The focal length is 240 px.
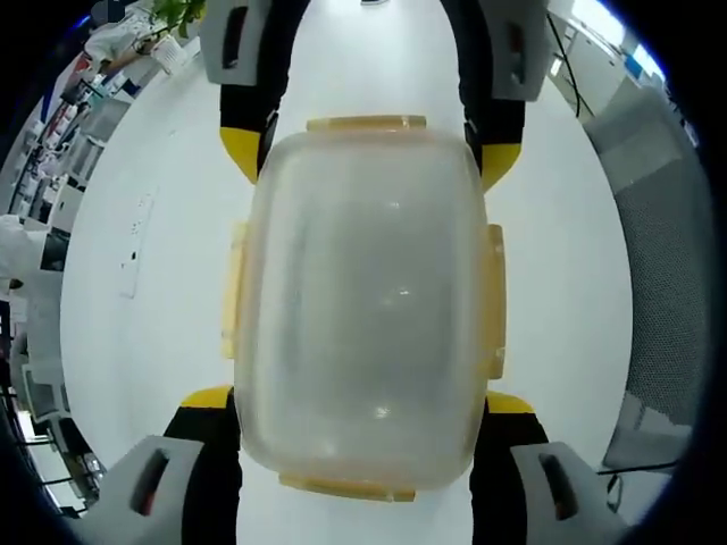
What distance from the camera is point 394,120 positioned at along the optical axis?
0.343 feet

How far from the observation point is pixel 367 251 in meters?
0.120

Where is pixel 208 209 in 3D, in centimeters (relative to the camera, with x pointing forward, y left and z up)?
(19.4, 14.8, 7.0)

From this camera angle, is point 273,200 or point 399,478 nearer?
point 399,478

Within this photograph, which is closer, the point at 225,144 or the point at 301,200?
the point at 225,144

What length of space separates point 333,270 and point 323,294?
0.043ft

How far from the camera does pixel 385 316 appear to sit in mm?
114

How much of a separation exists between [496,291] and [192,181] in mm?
297

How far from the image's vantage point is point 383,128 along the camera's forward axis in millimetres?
108

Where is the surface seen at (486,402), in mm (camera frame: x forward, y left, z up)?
(83, -54, -51)

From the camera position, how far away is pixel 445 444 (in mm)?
88

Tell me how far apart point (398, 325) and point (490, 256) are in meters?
0.053

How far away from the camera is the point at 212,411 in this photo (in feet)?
0.228

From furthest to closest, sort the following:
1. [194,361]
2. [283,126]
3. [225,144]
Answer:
[283,126], [194,361], [225,144]

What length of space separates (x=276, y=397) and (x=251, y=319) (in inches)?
1.63

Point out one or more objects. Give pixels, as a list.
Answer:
- clear plastic food container (365, 301)
- mesh chair (670, 285)
- white table (136, 341)

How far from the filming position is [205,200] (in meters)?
0.197

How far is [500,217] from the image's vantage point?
0.159 meters
